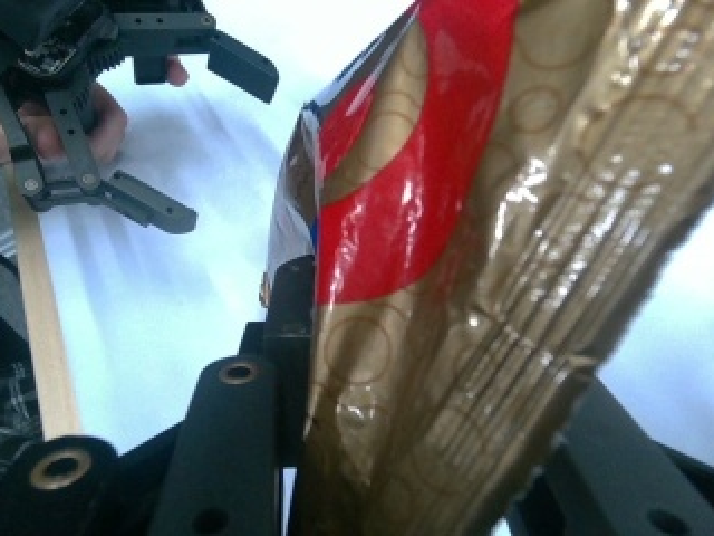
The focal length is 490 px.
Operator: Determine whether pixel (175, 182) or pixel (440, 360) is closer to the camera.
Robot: pixel (440, 360)
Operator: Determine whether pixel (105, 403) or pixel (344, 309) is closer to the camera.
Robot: pixel (344, 309)
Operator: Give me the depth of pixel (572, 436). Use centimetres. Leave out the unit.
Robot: 6.9
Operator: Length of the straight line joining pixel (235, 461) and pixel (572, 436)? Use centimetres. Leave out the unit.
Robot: 4.6
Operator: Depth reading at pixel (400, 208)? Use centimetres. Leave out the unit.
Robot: 6.9
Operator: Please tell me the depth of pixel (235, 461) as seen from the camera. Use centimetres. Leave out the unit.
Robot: 6.1
